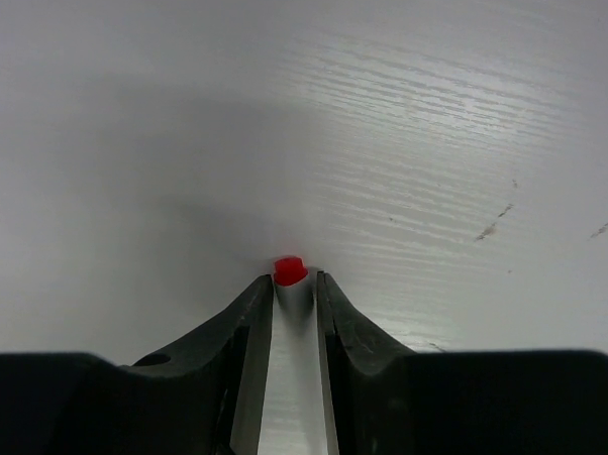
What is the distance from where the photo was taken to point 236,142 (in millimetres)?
139

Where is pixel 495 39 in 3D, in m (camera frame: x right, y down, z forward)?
(0.065, -0.063, 0.133)

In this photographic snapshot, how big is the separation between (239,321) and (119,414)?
0.056 meters

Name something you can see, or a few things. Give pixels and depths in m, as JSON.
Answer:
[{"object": "red cap", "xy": [291, 271], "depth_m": 0.149}]

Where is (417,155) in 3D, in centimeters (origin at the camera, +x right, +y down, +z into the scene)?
(4.1, -2.6, 14.2)

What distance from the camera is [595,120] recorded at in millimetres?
141

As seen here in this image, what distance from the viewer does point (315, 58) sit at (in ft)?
0.436

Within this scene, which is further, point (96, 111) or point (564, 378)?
point (96, 111)

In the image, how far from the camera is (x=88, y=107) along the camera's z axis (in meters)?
0.135

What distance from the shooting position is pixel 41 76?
0.432ft

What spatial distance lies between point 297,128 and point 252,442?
99 millimetres

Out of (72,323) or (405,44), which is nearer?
(405,44)

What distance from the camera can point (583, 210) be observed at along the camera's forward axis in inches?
5.88

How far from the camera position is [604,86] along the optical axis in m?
0.138

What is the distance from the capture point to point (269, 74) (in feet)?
0.439

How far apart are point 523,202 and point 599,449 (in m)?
0.136

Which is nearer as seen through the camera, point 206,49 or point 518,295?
point 206,49

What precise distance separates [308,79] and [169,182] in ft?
0.198
